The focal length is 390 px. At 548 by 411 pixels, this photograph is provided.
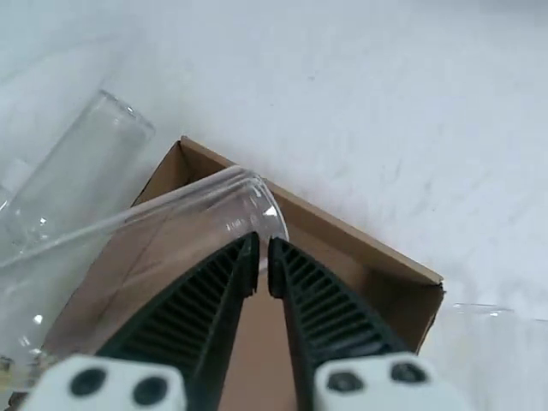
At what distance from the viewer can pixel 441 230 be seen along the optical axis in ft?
0.831

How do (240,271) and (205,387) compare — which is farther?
(240,271)

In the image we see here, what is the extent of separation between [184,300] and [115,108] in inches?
8.19

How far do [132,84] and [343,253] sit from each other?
7.29 inches

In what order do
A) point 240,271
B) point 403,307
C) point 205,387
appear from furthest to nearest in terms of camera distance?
point 403,307
point 240,271
point 205,387

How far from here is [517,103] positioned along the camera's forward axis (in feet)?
0.917

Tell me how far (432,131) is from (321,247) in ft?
0.377

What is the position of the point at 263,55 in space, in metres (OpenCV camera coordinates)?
(-0.013, -0.109, 0.280)

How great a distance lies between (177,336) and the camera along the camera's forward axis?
0.087 meters

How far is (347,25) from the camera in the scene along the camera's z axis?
29.0 cm

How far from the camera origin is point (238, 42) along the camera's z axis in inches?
11.11

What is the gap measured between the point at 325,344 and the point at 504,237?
0.217 m

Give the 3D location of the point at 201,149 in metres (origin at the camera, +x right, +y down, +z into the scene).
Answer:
(-0.043, -0.030, 0.208)

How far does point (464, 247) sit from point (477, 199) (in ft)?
0.114

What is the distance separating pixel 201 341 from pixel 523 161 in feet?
0.873

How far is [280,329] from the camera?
0.236m

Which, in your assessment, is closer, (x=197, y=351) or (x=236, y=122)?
(x=197, y=351)

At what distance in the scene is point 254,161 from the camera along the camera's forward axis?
259 mm

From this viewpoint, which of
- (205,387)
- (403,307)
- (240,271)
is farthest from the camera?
(403,307)

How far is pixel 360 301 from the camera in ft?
0.332

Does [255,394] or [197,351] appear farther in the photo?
[255,394]

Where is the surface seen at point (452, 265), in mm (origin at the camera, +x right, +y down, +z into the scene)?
(109, 38, 248)

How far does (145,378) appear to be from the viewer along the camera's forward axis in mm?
71
